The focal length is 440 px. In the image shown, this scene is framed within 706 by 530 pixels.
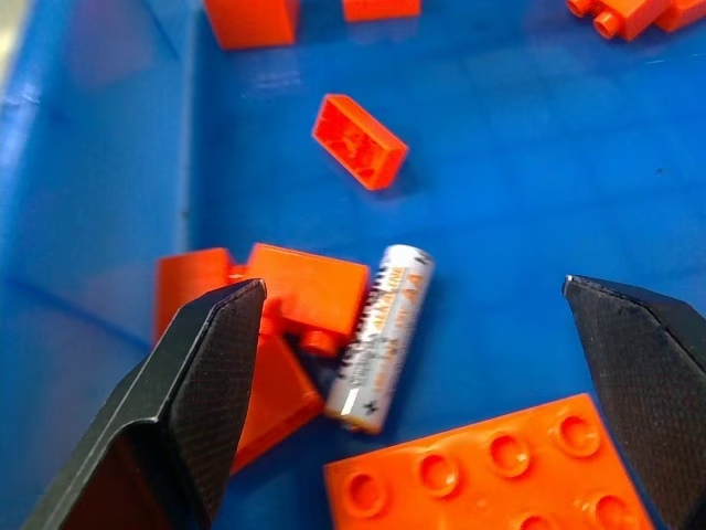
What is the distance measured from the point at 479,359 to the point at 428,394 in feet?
0.054

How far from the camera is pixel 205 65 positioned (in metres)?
0.172

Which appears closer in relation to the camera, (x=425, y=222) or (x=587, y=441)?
(x=587, y=441)

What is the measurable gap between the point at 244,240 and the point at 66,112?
0.056 meters

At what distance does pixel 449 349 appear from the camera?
0.117m

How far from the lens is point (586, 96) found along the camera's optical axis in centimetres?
15.3

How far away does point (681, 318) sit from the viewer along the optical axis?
7.2cm

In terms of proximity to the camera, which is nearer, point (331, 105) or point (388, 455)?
point (388, 455)

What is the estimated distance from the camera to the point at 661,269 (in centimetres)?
12.1

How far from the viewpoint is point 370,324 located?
110mm

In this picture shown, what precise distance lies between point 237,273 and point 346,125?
0.188 feet

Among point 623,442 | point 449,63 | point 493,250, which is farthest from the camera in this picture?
point 449,63

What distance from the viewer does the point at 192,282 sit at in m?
0.112

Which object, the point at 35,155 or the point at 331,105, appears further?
the point at 331,105

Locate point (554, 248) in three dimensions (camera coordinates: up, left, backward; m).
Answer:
(0.004, -0.060, -0.125)

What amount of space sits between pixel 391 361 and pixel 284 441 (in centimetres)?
3.3

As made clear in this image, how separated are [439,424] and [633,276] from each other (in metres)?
0.069

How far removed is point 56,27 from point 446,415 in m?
0.135

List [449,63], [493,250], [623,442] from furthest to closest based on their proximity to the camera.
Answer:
[449,63] → [493,250] → [623,442]

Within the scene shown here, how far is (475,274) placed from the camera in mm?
124

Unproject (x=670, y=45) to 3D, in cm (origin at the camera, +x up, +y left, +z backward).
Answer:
(8.2, -12.1, -16.2)

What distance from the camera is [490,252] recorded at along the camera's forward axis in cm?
12.6

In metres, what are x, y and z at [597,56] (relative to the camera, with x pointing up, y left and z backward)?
(0.078, -0.094, -0.162)
